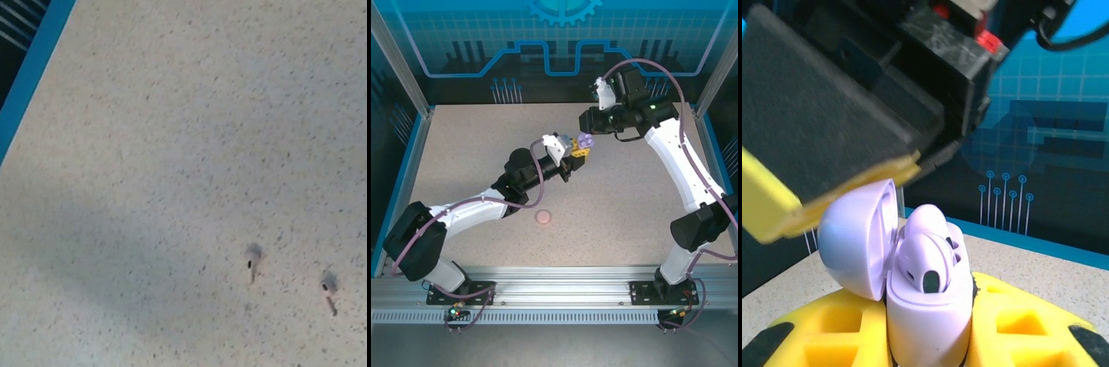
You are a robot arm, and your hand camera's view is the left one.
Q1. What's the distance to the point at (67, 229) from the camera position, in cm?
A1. 58.5

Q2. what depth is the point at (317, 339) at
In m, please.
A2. 0.377

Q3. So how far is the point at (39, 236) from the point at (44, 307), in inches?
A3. 3.7

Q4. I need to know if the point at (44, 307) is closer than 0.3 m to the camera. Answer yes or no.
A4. no

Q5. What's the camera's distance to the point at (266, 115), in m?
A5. 0.477

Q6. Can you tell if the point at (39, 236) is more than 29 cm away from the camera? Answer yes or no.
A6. yes

